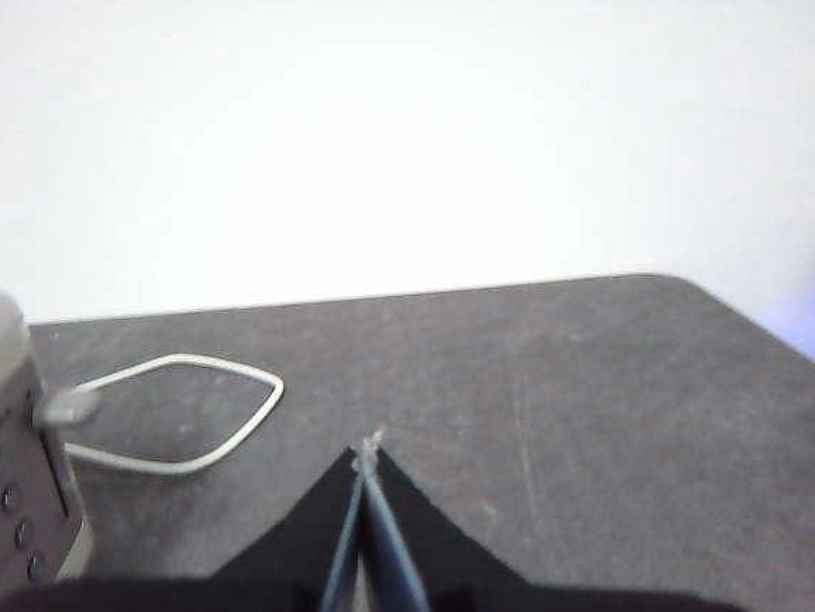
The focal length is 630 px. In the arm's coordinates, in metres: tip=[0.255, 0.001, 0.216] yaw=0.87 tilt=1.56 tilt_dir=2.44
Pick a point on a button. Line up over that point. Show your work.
Button: at (23, 536)
Spot straight below the gripper: below the picture
Gap right in the picture ≈ -0.171 m
Gap up in the picture ≈ 0.129 m
Picture right, in the arm's axes = (cos(yaw), sin(yaw)) = (cos(0.87), sin(0.87)) = (0.645, 0.764)
Picture up, in the arm's axes = (-sin(yaw), cos(yaw)) = (-0.764, 0.645)
Move = gap right · picture right + gap up · picture up = -0.171 · (0.645, 0.764) + 0.129 · (-0.764, 0.645) = (-0.209, -0.047) m
Target = tip + move = (0.255, 0.001) + (-0.209, -0.047) = (0.046, -0.046) m
Distance to move = √((-0.209)² + (-0.047)²) = 0.214 m
Lined up already (within 0.02 m)? 0.214 ≥ 0.02, so no
